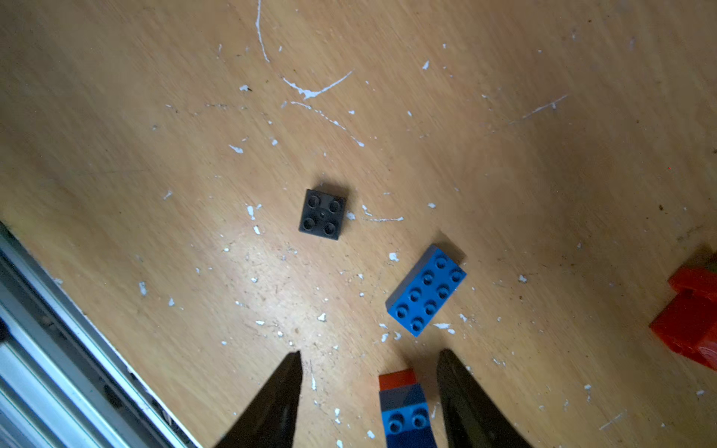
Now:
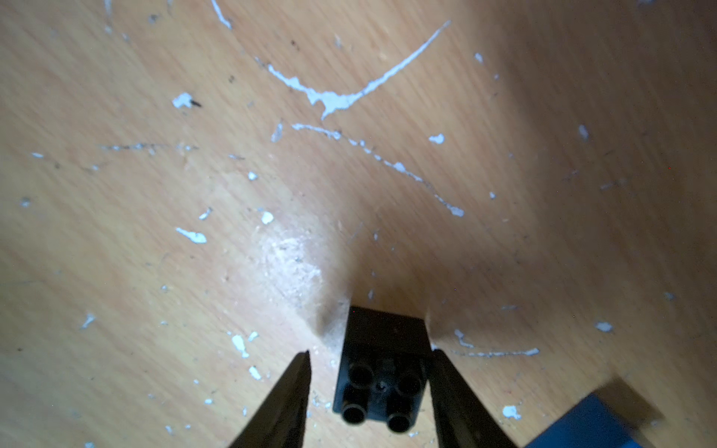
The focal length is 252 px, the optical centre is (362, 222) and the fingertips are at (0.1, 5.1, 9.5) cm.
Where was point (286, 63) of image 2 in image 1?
[290, 77]
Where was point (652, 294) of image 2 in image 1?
[449, 188]
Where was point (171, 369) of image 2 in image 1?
[208, 227]
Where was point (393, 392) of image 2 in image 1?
[328, 217]
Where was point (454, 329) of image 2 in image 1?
[361, 204]
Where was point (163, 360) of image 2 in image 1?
[205, 220]
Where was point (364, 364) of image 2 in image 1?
[314, 197]
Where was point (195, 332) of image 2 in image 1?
[227, 203]
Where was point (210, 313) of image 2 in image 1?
[238, 192]
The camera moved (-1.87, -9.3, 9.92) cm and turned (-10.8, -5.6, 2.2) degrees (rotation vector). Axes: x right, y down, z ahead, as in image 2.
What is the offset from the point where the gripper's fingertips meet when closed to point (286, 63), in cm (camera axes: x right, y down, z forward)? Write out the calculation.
Match in image 1: (290, 77)
Lens distortion: small, but non-square pixels can throw off triangulation
Estimated depth: about 7.9 cm
Right of the camera: about -2.4 cm
Down from the camera: about -4.7 cm
From the fingertips = (right, down, depth) - fingertips = (-2.4, -4.7, 7.9) - (0.1, 5.1, 9.5) = (-2.5, -9.8, -1.6) cm
Between the fingers? no
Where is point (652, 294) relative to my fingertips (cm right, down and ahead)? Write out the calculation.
Match in image 1: (449, 188)
Lens distortion: small
Corrected for the turn = (449, 188) rotated by (10.8, 5.6, -2.2) degrees = (480, 131)
Disparity in x = 480 - 652 = -172 px
Pixels from centre = 480 - 362 = 118 px
Depth = (focal length * move right - pixels from centre * move ahead) / disparity = (252 * (-1.87) - 118 * 9.92) / (-172) = (-471.24 - 1170.56) / (-172) = -1641.8 / (-172) = 9.5 cm
Right of the camera = (x - centre x) * depth / focal length = (652 - 362) * 9.5 / 252 = 10.9 cm
Down from the camera = (y - centre y) * depth / focal length = (294 - 222) * 9.5 / 252 = 2.7 cm
From the fingertips = (right, down, depth) - fingertips = (10.9, 2.7, 9.5) - (0.1, 5.1, 9.5) = (10.8, -2.4, 0.0) cm
Between the fingers? no
